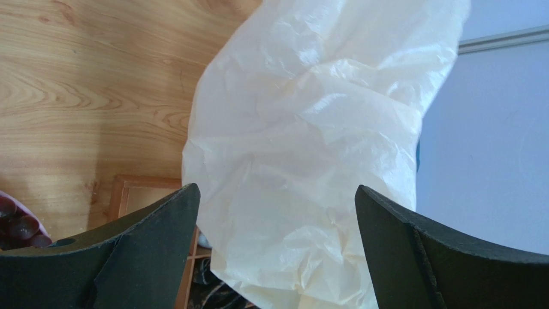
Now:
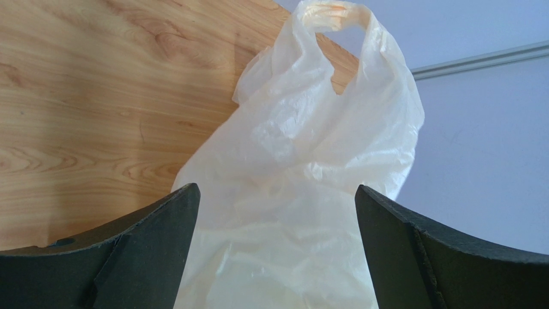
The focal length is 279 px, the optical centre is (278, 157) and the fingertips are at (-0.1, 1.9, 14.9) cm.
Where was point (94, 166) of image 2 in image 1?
[137, 110]
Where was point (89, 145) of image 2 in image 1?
[133, 89]
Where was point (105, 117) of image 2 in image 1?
[149, 63]
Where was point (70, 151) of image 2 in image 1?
[117, 93]
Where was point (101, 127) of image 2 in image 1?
[146, 73]
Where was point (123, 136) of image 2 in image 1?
[164, 83]
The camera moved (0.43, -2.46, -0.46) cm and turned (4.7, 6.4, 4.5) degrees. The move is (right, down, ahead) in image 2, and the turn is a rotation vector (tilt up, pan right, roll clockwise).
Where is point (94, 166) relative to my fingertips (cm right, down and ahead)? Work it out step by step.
In image 1: (137, 110)
Lens distortion: small
With the camera's turn undone = (137, 110) rotated by (-4.7, -6.4, -4.5) degrees = (94, 144)
Disparity in y = 144 - 166 = -22 px
Pixels from centre = 144 - 157 = -13 px
Depth = (focal length * move down - pixels from centre * move ahead) / disparity = (279 * (-2.46) - (-13) * (-0.46)) / (-22) = (-686.34 - 5.98) / (-22) = -692.32 / (-22) = 31.5 cm
Right of the camera: about -21.0 cm
Down from the camera: about 1.1 cm
From the fingertips = (right, down, depth) - fingertips = (-21.0, 1.1, 31.5) - (-0.1, 1.9, 14.9) = (-20.9, -0.8, 16.6) cm
Between the fingers? no
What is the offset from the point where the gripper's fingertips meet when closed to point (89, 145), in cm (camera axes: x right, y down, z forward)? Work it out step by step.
In image 1: (133, 89)
Lens distortion: small
With the camera's turn undone = (133, 89) rotated by (-4.7, -6.4, -4.5) degrees = (89, 122)
Disparity in y = 122 - 145 = -23 px
Pixels from centre = 122 - 157 = -35 px
Depth = (focal length * move down - pixels from centre * move ahead) / disparity = (279 * (-2.46) - (-35) * (-0.46)) / (-23) = (-686.34 - 16.1) / (-23) = -702.44 / (-23) = 30.5 cm
Right of the camera: about -20.9 cm
Down from the camera: about -1.3 cm
From the fingertips = (right, down, depth) - fingertips = (-20.9, -1.3, 30.5) - (-0.1, 1.9, 14.9) = (-20.8, -3.2, 15.6) cm
Between the fingers? no
